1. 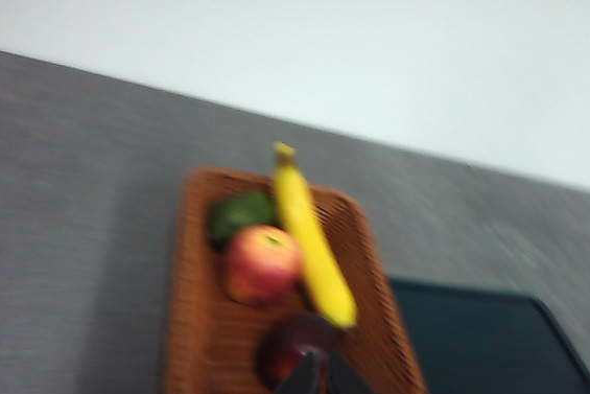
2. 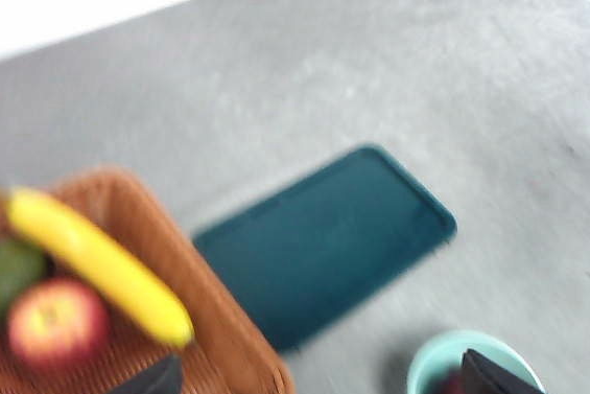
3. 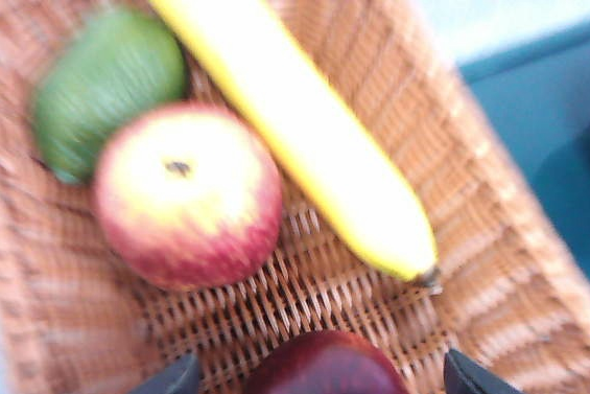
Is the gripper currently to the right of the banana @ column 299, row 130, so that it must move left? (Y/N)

Y.

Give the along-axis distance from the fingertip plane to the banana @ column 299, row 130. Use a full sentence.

The forward offset of the banana @ column 299, row 130 from the gripper's fingertips along the gripper's pointing direction is 10.4 cm.

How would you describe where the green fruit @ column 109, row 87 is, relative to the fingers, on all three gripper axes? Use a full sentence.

I can touch the green fruit @ column 109, row 87 with my fingertips by moving 9.0 cm left, 6.6 cm up and 10.3 cm forward.

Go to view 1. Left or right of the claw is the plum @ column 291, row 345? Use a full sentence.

For alignment with the plum @ column 291, row 345, the direction of travel is left.

